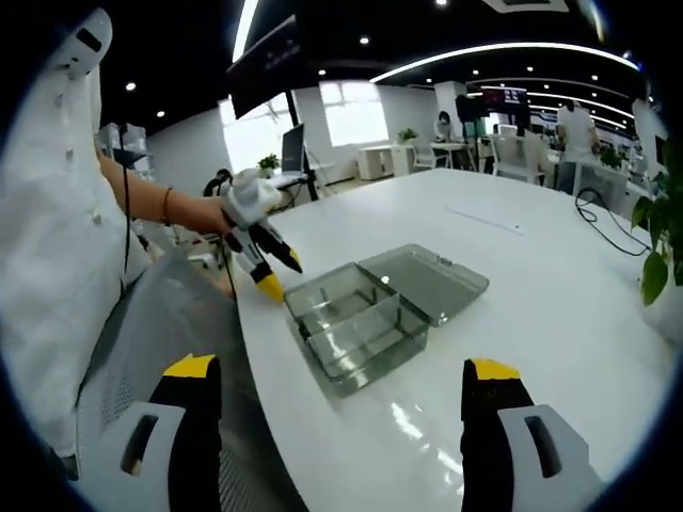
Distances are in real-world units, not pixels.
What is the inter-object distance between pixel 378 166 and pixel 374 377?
5084 millimetres

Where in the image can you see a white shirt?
[52, 235]

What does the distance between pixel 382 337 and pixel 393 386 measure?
6.9 cm

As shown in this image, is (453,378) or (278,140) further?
(278,140)

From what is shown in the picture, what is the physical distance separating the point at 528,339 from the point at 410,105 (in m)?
6.64

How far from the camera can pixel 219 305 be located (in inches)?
13.42

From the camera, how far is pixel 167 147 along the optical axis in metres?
3.33

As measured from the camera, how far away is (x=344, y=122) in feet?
15.16

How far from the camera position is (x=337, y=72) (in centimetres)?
400.4

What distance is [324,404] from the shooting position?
0.640 feet

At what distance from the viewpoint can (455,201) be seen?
0.64m

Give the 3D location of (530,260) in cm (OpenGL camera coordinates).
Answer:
(34.7, 0.0, -31.0)

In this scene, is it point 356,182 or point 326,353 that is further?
point 356,182

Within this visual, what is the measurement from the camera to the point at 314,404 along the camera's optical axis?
19.6 cm

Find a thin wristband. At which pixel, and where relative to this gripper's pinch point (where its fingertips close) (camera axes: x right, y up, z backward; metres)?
(168, 205), offset (-0.284, 0.151, -0.150)

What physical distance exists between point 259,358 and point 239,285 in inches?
8.76

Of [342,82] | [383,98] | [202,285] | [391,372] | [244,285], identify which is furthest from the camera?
[383,98]

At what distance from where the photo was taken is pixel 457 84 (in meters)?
3.84

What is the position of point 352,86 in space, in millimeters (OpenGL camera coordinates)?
(245, 4265, -4328)
